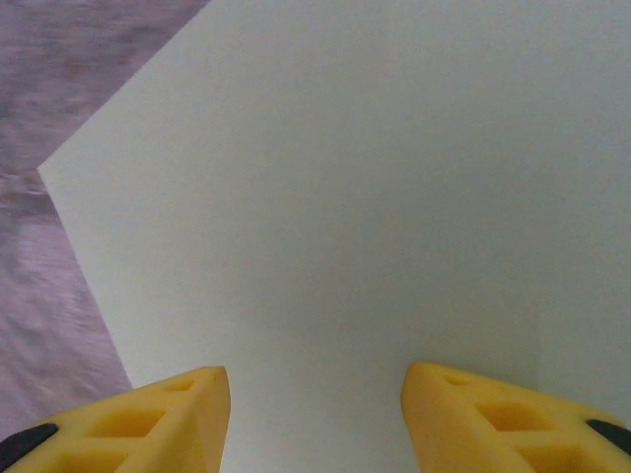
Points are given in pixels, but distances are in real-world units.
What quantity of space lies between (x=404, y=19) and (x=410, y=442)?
0.319ft

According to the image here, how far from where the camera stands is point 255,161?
10.1 cm

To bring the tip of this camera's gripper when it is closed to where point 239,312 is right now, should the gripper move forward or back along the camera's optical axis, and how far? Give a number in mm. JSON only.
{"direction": "forward", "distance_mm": 19}

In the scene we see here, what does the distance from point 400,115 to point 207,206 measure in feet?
0.194

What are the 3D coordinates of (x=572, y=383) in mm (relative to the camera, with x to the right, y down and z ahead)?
(52, 30, 78)

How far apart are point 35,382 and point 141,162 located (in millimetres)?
122

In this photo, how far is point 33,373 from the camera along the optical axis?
0.551 feet

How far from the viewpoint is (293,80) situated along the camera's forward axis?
9.3 centimetres

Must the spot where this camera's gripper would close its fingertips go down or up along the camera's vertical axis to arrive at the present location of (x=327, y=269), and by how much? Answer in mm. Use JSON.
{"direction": "up", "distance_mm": 27}

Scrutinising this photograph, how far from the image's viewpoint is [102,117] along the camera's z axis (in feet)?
0.404

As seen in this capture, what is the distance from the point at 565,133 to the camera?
0.235 ft

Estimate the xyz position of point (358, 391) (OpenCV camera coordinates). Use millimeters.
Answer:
(11, 40, 98)

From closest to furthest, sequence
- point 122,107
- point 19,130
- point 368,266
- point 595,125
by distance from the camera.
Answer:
1. point 595,125
2. point 368,266
3. point 122,107
4. point 19,130

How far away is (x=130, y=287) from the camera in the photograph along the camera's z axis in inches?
5.14

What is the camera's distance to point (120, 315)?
13.5 cm

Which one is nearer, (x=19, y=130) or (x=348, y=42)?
(x=348, y=42)

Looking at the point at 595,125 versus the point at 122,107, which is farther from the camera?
the point at 122,107

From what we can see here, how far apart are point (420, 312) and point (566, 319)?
29 millimetres

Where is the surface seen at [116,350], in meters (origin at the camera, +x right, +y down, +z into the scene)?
(-0.073, 0.041, 0.140)

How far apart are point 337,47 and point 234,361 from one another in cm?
9.1

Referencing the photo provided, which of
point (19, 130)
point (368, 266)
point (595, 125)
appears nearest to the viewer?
point (595, 125)

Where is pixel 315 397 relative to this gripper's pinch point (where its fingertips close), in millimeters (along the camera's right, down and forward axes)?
(-2, 9, 12)

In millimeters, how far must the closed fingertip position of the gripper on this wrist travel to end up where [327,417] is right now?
18

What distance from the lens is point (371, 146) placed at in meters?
0.088

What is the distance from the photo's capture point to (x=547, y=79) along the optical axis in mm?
71

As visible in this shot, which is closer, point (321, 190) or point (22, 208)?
point (321, 190)
